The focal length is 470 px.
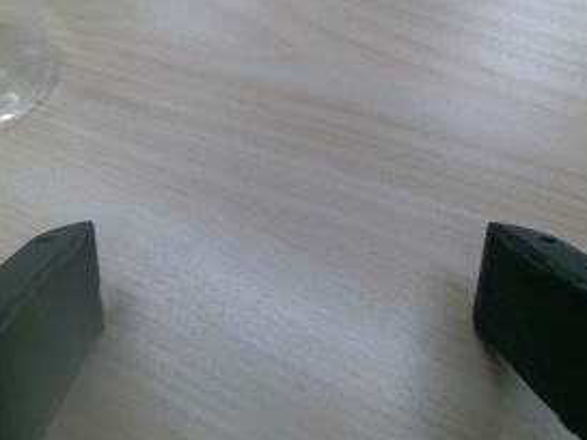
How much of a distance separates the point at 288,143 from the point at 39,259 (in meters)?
0.08

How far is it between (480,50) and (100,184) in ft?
0.42

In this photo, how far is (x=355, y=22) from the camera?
0.538ft

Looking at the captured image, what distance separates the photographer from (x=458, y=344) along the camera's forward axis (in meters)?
0.12

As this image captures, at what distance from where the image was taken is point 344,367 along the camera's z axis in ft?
0.37

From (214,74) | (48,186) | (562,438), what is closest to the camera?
(562,438)

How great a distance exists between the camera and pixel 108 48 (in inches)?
6.00

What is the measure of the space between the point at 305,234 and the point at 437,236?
0.04 m

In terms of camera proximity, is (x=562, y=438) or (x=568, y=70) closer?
(x=562, y=438)

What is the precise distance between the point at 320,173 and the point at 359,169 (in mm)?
11

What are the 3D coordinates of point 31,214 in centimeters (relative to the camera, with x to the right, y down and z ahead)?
(-7.3, -0.2, 12.4)

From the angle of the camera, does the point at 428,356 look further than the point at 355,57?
No

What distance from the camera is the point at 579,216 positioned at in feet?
0.44

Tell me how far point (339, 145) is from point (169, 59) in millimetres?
64

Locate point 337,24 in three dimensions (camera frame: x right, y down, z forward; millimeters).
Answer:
(15, -67, 163)

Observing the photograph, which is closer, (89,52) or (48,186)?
(48,186)

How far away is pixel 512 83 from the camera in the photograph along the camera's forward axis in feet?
0.51

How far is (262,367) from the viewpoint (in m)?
0.11

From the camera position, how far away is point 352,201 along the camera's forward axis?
13.2 centimetres

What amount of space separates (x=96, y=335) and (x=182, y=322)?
2.0 cm

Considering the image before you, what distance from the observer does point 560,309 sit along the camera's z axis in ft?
0.25

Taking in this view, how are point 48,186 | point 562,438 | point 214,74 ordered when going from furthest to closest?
point 214,74 > point 48,186 > point 562,438

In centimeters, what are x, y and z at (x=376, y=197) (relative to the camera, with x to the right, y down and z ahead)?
(2.3, -0.6, 13.3)
